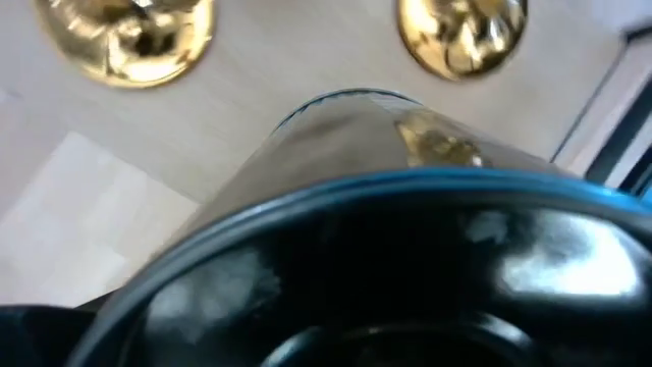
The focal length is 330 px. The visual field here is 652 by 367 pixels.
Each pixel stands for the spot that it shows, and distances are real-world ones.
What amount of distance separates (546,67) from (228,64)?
0.541 ft

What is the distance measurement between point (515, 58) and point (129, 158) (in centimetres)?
19.6

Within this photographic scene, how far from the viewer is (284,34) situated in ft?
0.495

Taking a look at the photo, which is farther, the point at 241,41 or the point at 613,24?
the point at 613,24

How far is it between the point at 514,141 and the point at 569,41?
0.199 feet

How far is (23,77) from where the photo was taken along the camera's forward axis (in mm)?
134

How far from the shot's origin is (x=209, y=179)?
152 mm

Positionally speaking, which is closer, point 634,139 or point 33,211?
point 33,211

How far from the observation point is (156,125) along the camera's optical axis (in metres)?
0.145

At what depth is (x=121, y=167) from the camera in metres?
0.145

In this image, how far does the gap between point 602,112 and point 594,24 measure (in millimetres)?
48

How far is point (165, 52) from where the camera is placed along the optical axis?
0.455 feet

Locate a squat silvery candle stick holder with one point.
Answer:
(346, 144)

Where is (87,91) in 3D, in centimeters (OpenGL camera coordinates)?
(-10.2, 4.0, -13.7)

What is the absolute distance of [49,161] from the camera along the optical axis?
14.1 centimetres

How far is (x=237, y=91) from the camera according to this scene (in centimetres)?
15.0

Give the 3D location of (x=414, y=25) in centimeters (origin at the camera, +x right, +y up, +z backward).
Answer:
(4.2, 7.9, -16.0)

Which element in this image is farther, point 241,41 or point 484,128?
point 484,128
